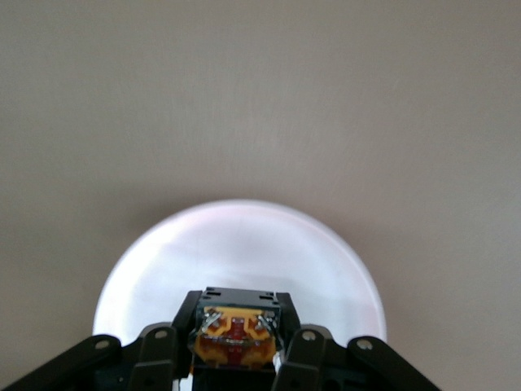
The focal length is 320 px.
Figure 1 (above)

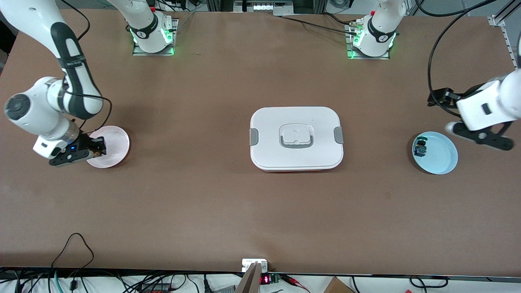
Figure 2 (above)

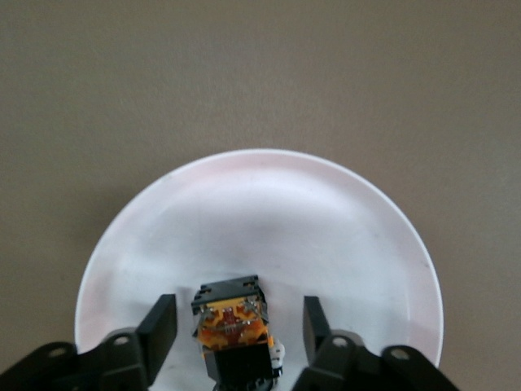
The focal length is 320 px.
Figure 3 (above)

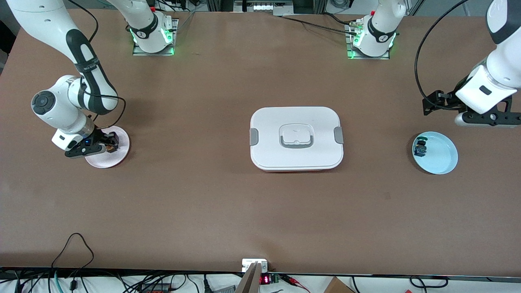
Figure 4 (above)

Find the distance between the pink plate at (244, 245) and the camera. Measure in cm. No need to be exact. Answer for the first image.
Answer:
21
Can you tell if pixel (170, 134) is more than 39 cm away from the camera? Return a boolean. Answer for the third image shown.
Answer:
False
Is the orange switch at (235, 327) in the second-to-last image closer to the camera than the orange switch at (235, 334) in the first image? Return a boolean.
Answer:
False
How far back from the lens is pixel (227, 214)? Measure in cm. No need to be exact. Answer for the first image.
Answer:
20
